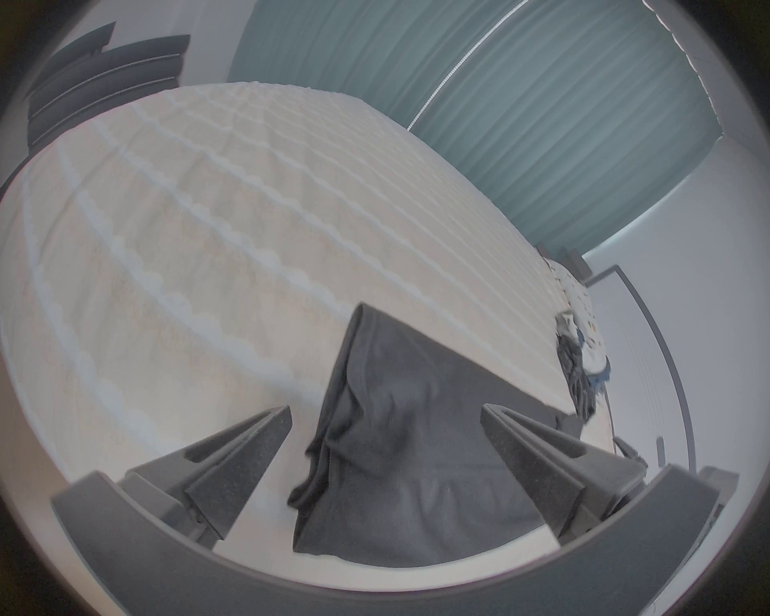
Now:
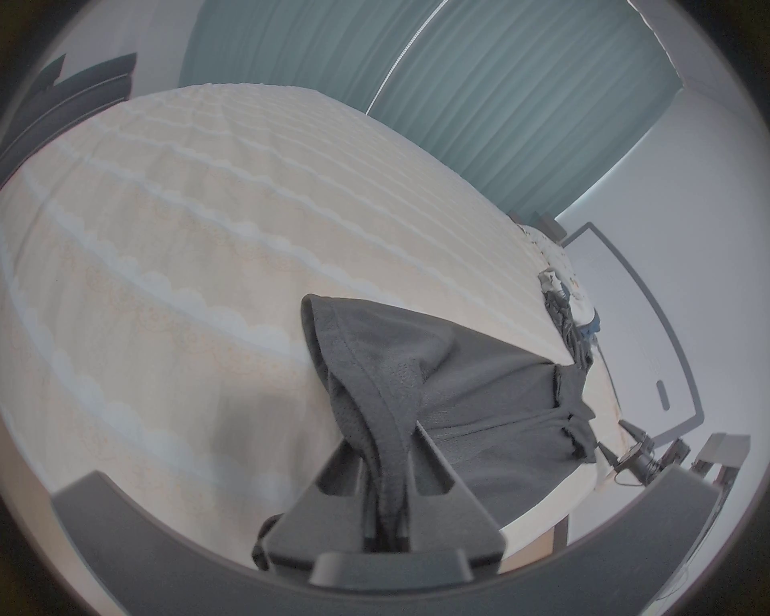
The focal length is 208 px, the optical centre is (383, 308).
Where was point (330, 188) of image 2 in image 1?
[357, 217]
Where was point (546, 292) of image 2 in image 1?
[561, 336]
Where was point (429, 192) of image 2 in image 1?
[457, 222]
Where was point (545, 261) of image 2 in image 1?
[566, 300]
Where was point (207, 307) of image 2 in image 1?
[224, 336]
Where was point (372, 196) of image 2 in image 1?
[397, 226]
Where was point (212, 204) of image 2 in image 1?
[239, 226]
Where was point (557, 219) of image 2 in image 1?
[585, 257]
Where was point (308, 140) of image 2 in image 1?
[343, 159]
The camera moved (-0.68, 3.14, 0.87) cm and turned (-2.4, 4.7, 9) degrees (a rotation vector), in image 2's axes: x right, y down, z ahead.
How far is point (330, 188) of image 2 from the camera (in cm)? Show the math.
Match in image 1: (357, 217)
Lens distortion: too large to triangulate
Depth ≈ 23.8 cm
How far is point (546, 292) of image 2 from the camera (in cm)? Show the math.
Match in image 1: (561, 336)
Lens distortion: too large to triangulate
Depth ≈ 56.3 cm
